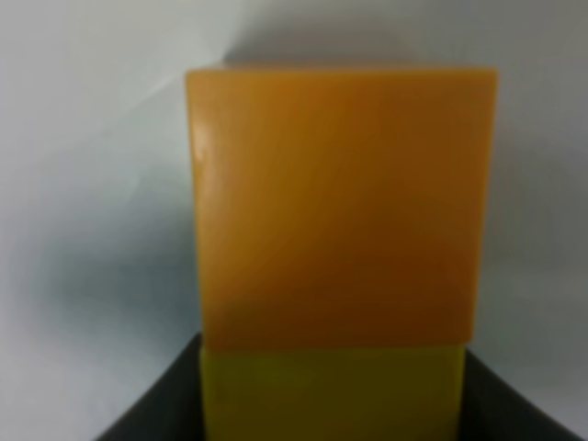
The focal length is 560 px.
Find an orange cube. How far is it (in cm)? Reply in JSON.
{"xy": [339, 207], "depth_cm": 9.4}
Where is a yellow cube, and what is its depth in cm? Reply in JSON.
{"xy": [331, 394], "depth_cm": 10.4}
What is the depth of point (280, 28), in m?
0.12
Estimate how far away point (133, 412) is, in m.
0.10
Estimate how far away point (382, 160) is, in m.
0.09
